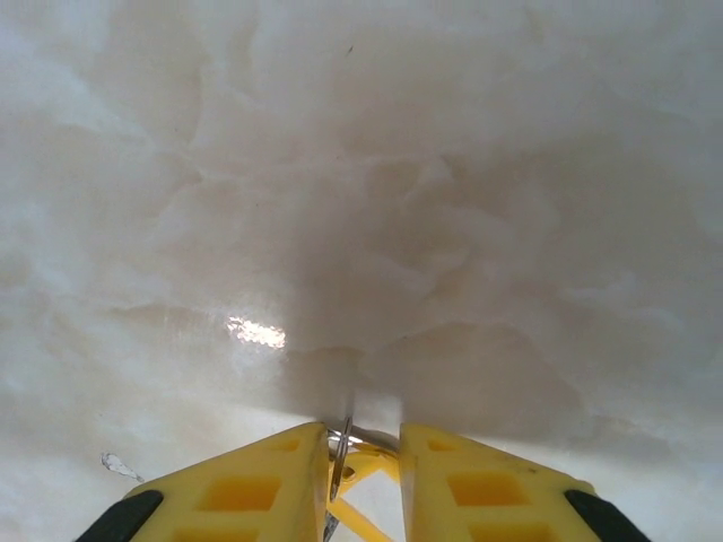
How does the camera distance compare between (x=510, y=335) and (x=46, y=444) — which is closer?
(x=510, y=335)

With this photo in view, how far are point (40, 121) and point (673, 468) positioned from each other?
15.1 centimetres

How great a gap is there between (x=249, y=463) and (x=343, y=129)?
2.38 inches

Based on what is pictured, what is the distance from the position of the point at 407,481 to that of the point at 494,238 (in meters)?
0.049

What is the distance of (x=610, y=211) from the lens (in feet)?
0.264

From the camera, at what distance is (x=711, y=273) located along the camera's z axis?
0.082 meters

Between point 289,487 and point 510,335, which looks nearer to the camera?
point 289,487

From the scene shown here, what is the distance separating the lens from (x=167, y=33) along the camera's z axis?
80 millimetres

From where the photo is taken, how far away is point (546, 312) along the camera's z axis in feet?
0.289

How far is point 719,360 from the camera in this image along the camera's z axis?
0.087 m

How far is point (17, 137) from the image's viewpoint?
0.293 feet

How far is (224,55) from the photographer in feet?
0.262

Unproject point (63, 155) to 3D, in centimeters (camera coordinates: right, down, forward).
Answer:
(-6.1, -2.5, 8.9)

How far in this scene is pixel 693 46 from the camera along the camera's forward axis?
0.071m

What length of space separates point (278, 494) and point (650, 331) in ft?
0.248

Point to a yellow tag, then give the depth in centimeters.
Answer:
[353,469], 10.5 centimeters

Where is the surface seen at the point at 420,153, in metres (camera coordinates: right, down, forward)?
(0.011, -0.022, 0.081)

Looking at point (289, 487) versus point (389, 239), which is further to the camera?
point (389, 239)
